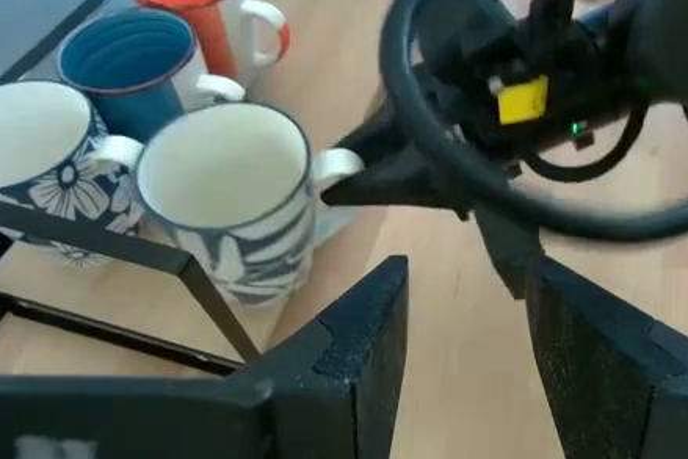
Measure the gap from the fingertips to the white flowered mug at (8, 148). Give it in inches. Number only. 12.3
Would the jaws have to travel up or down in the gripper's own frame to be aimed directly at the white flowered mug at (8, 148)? down
